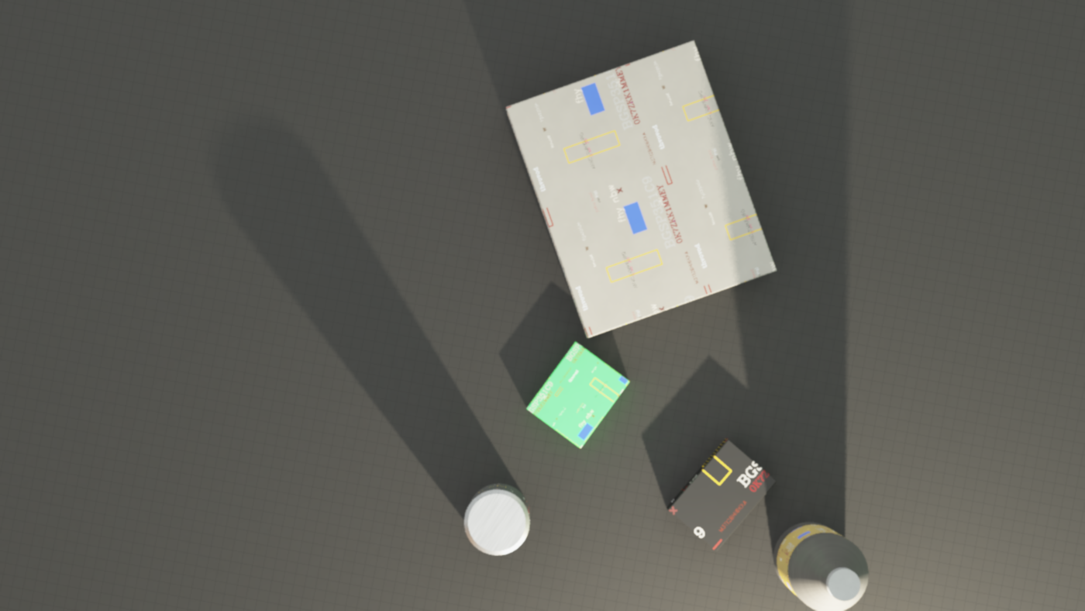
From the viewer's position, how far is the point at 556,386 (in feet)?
8.384

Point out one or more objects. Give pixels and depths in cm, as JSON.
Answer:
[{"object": "can", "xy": [497, 519], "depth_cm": 245.6}]

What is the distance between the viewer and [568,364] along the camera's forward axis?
8.385 ft

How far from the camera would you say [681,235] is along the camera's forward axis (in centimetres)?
252.1

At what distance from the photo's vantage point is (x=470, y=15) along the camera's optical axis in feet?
8.491

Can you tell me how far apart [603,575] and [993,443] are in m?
0.436

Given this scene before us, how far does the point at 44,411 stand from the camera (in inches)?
101.57

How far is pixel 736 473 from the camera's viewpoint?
254.1 centimetres

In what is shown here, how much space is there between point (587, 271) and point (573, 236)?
0.128 feet

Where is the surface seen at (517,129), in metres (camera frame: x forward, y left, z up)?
(2.523, 0.026, 0.182)

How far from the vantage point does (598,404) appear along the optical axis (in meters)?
2.555

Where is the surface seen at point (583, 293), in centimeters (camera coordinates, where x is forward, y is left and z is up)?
(252.0, -4.2, 1.2)

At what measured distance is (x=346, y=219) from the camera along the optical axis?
2.584 m

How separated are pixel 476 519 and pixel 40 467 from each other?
0.482 meters

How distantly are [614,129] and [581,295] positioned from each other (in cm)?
17.5
